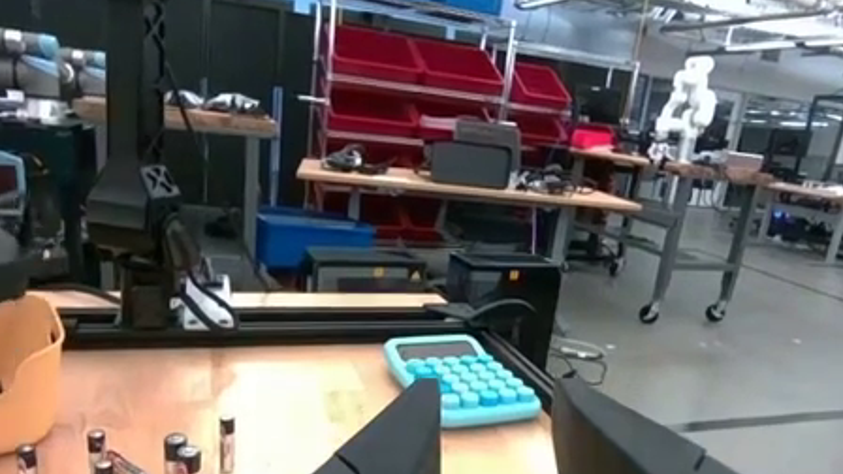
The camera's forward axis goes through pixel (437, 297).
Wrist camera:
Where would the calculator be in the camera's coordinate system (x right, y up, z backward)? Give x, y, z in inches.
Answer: (1.7, -3.5, -21.2)
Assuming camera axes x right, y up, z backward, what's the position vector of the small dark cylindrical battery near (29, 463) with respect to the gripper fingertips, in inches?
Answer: (-10.1, -3.2, -10.0)
